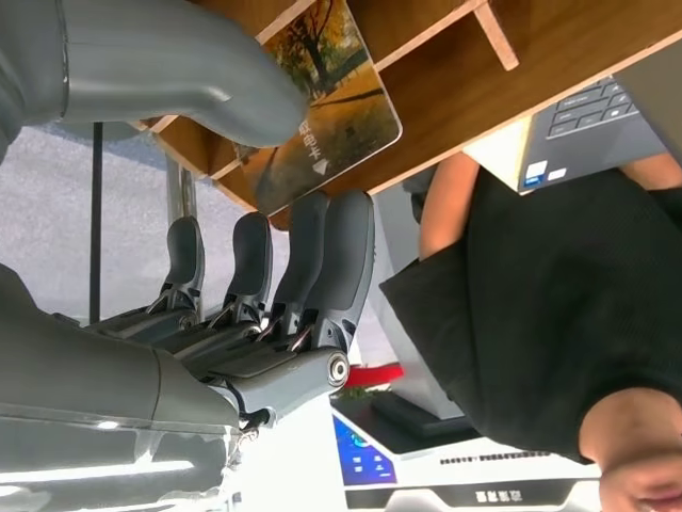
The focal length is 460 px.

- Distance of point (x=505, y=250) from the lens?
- Roughly 694 millimetres.
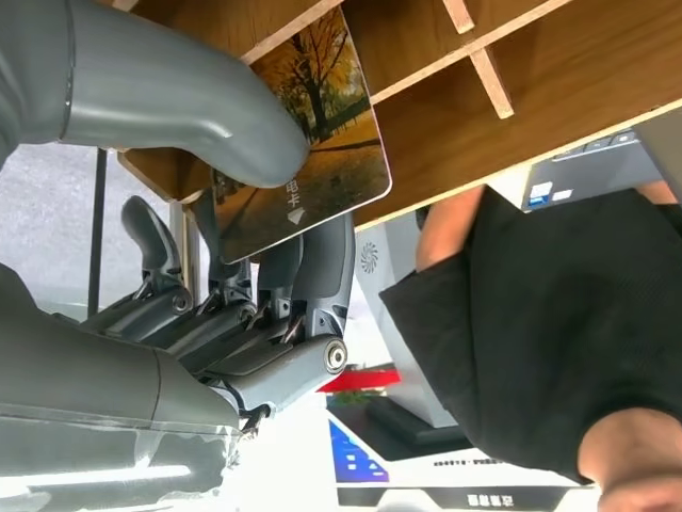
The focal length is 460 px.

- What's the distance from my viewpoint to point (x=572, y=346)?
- Roughly 648 millimetres.
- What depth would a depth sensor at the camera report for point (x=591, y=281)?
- Roughly 659 millimetres.
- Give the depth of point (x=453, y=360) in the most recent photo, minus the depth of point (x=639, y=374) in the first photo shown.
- 101 millimetres.
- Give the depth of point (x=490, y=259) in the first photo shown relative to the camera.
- Roughly 701 millimetres.
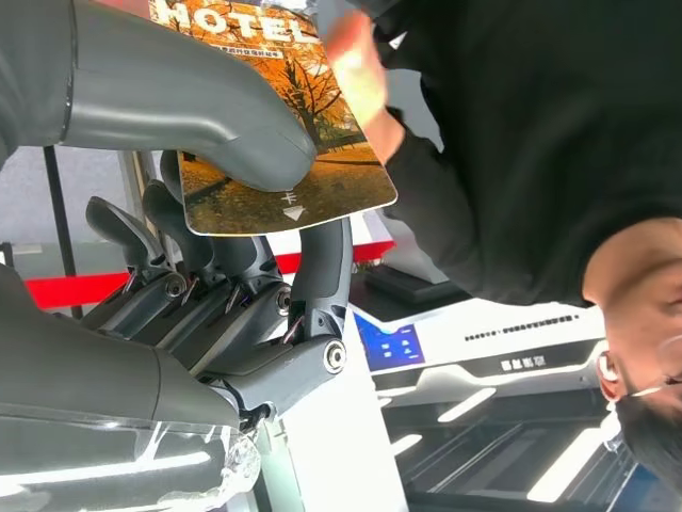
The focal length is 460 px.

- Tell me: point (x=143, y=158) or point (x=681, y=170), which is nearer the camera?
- Point (x=681, y=170).
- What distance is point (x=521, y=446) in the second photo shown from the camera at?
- Roughly 656 millimetres.
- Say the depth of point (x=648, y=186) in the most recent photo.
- Roughly 548 millimetres.
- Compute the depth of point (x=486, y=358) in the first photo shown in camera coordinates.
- Roughly 687 millimetres.
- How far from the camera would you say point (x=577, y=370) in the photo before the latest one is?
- Roughly 637 millimetres.
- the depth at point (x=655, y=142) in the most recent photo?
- Roughly 547 millimetres.
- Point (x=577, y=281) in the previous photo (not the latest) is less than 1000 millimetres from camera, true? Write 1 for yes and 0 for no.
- 1
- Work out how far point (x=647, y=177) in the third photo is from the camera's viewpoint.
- Roughly 548 millimetres.
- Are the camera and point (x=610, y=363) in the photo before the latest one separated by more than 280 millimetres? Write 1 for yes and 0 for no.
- 1
